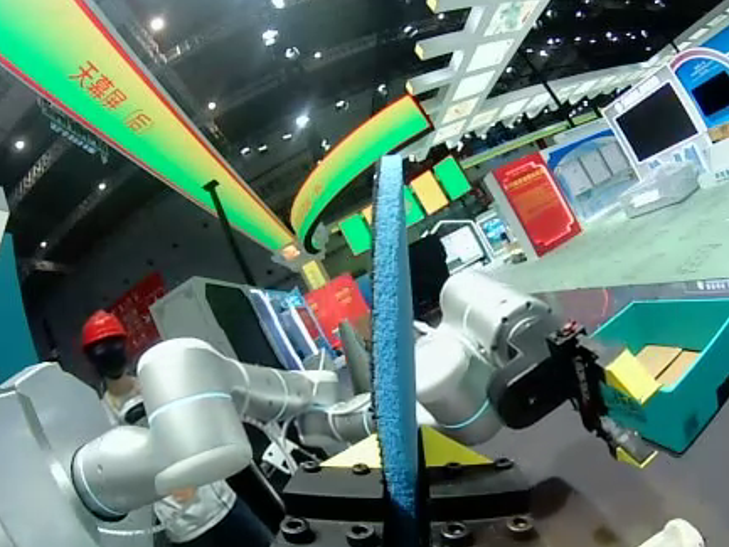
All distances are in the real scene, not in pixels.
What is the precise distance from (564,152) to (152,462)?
8559mm

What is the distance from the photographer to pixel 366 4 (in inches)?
196.46

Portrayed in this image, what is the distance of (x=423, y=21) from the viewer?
5728mm

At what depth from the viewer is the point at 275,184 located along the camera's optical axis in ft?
27.854

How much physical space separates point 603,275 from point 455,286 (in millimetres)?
4369

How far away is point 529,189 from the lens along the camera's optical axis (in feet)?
23.152

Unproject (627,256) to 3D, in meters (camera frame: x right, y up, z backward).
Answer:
(3.502, 0.296, -3.860)

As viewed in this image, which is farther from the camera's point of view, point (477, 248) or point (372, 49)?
point (477, 248)

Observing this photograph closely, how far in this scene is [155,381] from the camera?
14.72 inches

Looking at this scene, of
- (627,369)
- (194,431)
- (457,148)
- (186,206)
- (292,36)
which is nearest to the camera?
(627,369)

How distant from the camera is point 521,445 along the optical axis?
2.340 feet

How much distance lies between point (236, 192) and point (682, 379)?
8018 millimetres

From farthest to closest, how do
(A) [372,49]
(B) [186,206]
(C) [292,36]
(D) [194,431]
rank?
(B) [186,206] → (A) [372,49] → (C) [292,36] → (D) [194,431]

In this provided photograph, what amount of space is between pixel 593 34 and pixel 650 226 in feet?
20.352

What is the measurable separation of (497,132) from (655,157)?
428.3 centimetres

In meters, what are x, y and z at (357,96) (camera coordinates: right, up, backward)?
(-0.236, 3.896, -7.201)

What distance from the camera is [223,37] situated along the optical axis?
459.0 centimetres

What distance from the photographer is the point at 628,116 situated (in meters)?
5.292

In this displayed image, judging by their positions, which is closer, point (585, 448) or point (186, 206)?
point (585, 448)

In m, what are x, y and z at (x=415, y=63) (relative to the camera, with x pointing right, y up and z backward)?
(0.967, 4.647, -6.822)

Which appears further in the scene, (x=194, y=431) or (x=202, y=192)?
(x=202, y=192)

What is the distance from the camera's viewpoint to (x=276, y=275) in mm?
8771

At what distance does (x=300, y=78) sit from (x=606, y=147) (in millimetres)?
6639
